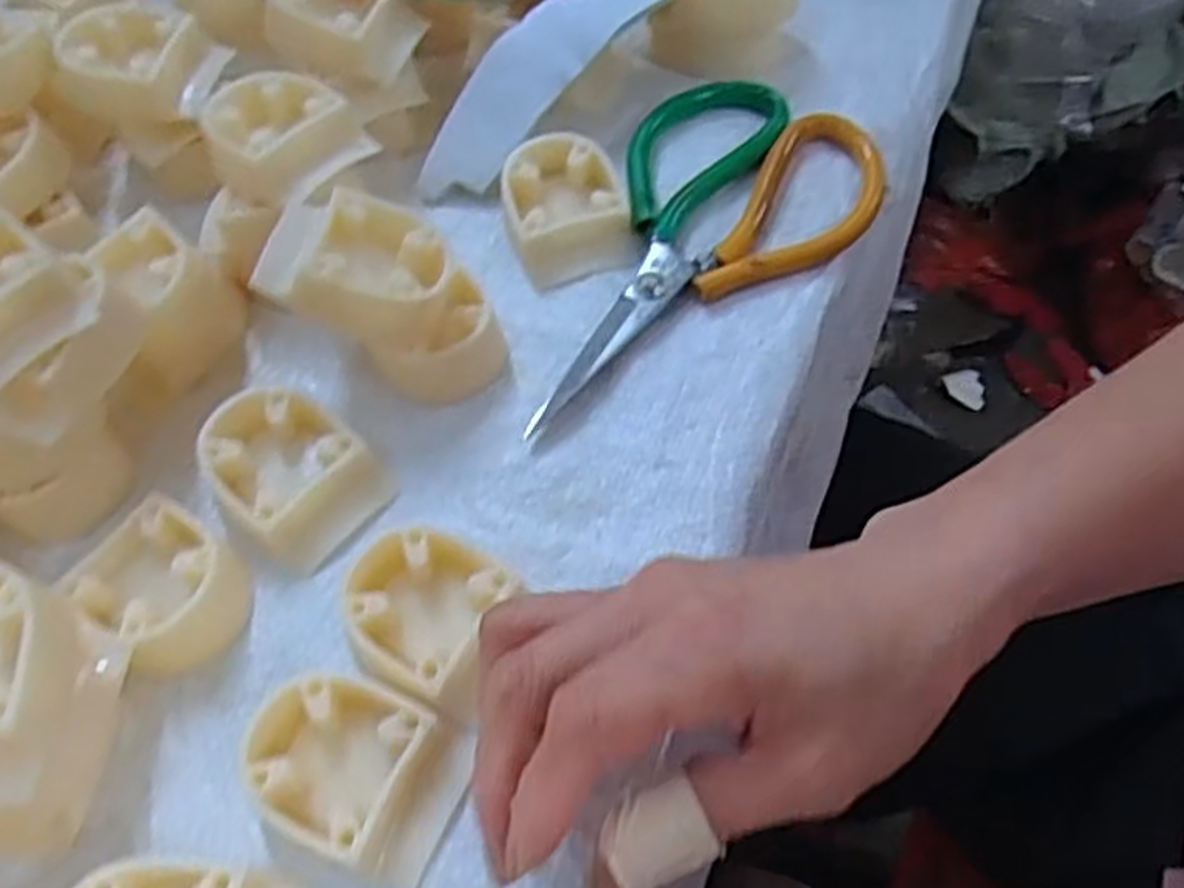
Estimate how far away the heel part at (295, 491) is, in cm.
33.5
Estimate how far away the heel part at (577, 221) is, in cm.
39.2
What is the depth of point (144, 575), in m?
0.31
